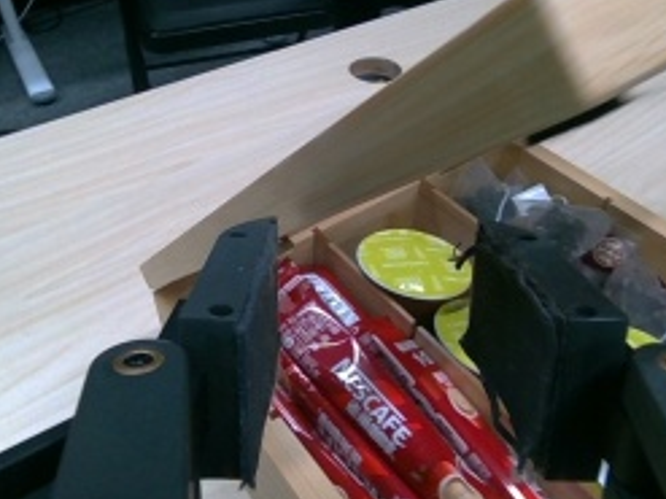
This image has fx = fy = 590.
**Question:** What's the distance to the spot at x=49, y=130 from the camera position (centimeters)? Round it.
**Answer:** about 46 cm

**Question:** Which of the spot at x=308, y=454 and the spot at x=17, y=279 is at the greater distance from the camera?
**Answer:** the spot at x=17, y=279

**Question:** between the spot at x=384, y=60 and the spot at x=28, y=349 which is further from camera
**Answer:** the spot at x=384, y=60

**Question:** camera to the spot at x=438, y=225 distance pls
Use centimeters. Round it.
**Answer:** about 31 cm

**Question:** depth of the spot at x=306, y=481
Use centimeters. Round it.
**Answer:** about 19 cm

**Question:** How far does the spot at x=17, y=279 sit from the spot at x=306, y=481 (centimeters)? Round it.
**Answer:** about 25 cm

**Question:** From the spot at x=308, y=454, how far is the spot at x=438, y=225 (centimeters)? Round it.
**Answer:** about 15 cm

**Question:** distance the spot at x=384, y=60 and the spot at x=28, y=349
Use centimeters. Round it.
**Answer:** about 41 cm

